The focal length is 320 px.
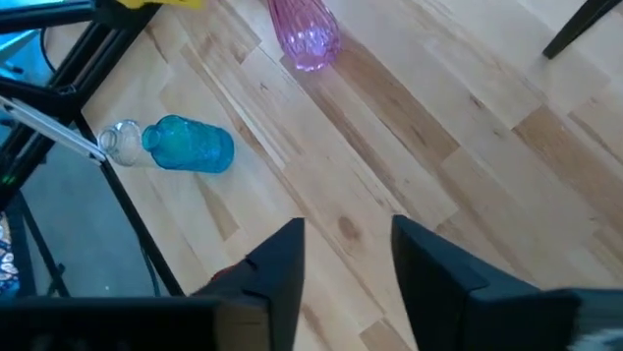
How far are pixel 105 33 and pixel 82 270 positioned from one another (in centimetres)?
168.5

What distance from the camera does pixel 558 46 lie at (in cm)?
29.5

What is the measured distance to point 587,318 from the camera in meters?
0.036

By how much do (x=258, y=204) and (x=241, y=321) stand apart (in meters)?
0.377

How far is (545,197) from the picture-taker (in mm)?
299

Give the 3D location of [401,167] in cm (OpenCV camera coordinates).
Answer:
(10.0, -0.9, 35.1)

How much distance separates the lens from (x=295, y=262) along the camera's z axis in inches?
3.14

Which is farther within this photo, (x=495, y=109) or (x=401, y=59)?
(x=401, y=59)

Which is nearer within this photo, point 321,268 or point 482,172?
point 482,172

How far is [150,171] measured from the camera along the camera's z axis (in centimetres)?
48.8

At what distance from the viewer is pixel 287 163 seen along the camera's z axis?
403 millimetres

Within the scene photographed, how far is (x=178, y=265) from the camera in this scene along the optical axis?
46.0cm

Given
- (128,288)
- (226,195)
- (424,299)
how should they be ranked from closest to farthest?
(424,299) → (226,195) → (128,288)

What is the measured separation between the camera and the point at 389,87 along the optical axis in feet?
1.178

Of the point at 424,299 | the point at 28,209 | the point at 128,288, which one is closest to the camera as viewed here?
the point at 424,299

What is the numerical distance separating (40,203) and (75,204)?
0.303 m

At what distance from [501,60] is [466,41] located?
0.134 feet

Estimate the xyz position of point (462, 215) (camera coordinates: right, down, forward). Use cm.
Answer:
(15.7, 4.2, 32.6)

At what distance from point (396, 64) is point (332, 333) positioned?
1.049ft

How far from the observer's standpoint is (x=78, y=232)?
1.745 metres

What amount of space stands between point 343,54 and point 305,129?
0.329 feet

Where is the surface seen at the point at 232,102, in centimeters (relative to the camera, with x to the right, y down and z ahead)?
(-10.8, -9.9, 43.7)

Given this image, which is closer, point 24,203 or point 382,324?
point 382,324
